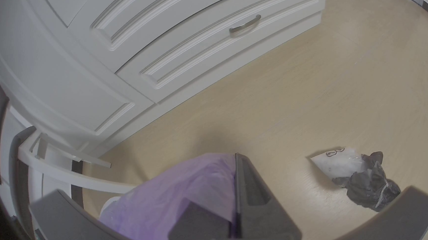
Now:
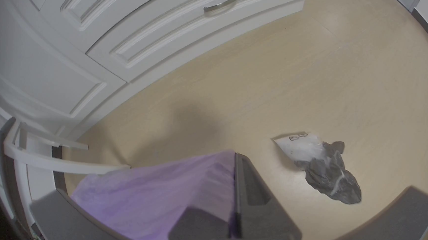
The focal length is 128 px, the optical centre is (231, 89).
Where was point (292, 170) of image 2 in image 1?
[331, 189]
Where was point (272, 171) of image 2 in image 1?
[308, 191]
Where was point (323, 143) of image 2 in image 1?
[362, 156]
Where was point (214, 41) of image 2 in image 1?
[240, 61]
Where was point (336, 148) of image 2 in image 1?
[376, 159]
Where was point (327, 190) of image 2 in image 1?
[372, 203]
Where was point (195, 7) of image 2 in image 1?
[221, 28]
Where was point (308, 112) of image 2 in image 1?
[341, 125]
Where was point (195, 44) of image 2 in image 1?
[222, 64]
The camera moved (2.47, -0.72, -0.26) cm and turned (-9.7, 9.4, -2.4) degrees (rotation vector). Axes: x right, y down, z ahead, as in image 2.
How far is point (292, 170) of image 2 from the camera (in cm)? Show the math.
Same point in image 1: (331, 189)
Lens distortion: too large to triangulate
Depth ~ 27.5 cm
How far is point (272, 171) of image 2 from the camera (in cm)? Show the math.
Same point in image 1: (308, 191)
Lens distortion: too large to triangulate
Depth ~ 28.5 cm
